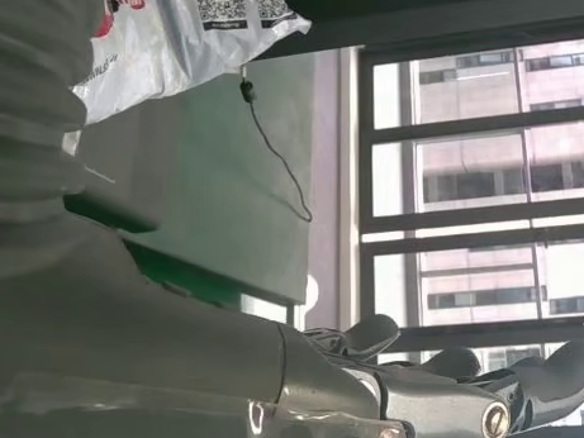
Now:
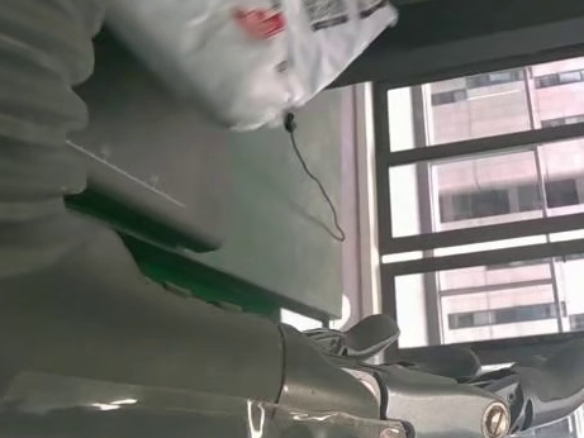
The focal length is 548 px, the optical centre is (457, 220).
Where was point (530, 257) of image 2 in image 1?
[512, 241]
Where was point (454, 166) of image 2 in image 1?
[440, 146]
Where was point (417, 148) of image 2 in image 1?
[402, 127]
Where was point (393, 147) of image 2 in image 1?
[377, 124]
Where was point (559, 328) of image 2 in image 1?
[538, 312]
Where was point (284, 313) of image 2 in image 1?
[245, 299]
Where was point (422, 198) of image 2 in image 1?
[406, 177]
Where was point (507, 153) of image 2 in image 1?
[494, 136]
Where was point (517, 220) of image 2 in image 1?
[501, 204]
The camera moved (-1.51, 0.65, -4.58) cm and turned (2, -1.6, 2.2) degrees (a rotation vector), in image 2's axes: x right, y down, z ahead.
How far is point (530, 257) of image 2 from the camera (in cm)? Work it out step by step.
In image 1: (512, 241)
Lens distortion: small
Corrected for the turn = (512, 241) rotated by (-2, 1.6, -2.2) degrees = (529, 258)
Disparity in x = 529 - 530 = -1 px, too small to triangulate
Depth by eye ≈ 356.9 cm
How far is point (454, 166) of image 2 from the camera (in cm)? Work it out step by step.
In image 1: (440, 146)
Lens distortion: small
Corrected for the turn = (440, 146) rotated by (-2, 1.6, -2.2) degrees = (453, 166)
Disparity in x = 453 - 454 = -1 px, too small to triangulate
Depth by eye ≈ 393.1 cm
